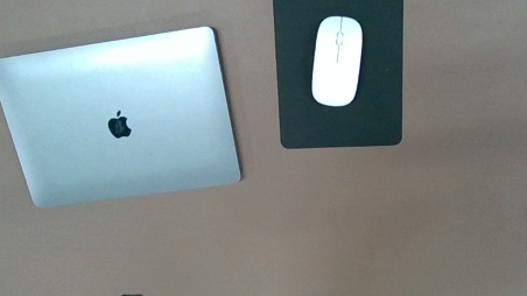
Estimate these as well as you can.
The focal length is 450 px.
1. Would turning the camera left reduce the error in centring the silver laptop seen at (124, 118)? Answer in JSON.
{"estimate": "yes"}
2. If the white mouse seen at (337, 63) slides right in the image, does the sideways gap between it and the silver laptop seen at (124, 118) get smaller? Answer in JSON.
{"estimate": "no"}
3. If you could just squeeze the white mouse seen at (337, 63) through an opening, would the silver laptop seen at (124, 118) make it through that same opening? Answer in JSON.
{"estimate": "no"}
4. If you swept your eyes down from the top edge of the picture, which of the silver laptop seen at (124, 118) or the white mouse seen at (337, 63) would you come to first? Answer in JSON.
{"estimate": "the white mouse"}
